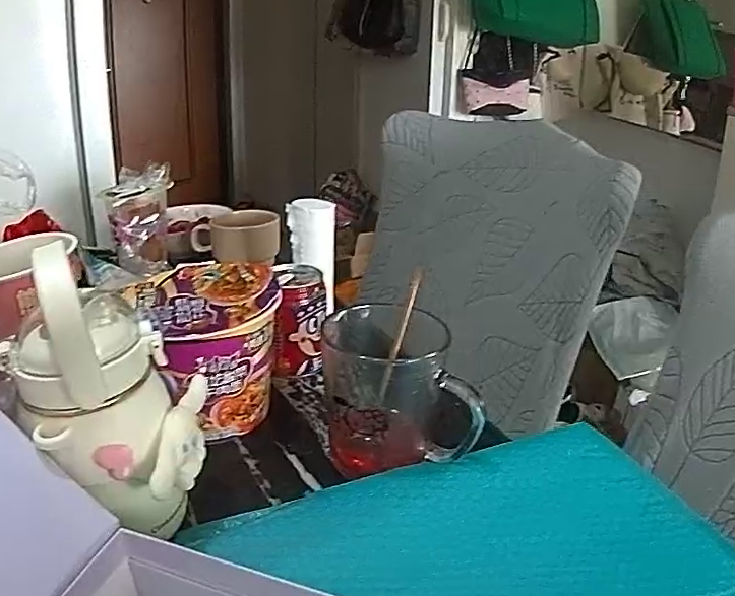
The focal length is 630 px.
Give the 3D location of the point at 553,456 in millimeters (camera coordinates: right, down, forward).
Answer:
(133, 108, 419)

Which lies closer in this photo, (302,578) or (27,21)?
(302,578)

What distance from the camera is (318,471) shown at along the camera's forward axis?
43.9cm

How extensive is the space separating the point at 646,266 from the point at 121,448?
6.214ft

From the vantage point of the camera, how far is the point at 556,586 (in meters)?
0.326

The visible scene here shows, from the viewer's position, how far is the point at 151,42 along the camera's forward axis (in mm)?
3421

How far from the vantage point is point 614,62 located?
7.065 feet

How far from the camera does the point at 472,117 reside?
1886mm

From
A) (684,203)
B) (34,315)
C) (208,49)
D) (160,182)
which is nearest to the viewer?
(34,315)

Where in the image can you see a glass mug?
(394, 397)

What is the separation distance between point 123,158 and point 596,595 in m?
3.812

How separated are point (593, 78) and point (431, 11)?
69.5cm

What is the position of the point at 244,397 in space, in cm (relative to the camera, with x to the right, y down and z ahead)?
(-9.4, 7.4, 46.4)

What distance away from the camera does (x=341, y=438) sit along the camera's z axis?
1.365ft

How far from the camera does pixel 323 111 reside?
9.668 feet

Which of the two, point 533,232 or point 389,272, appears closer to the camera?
point 533,232

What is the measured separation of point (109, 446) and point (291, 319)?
0.251 metres

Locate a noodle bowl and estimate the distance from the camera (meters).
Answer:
[222,356], 0.433 meters

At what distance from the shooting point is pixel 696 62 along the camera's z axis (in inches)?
79.61

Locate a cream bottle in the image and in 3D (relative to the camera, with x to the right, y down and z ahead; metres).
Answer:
[105,407], at (-0.139, 0.053, 0.306)
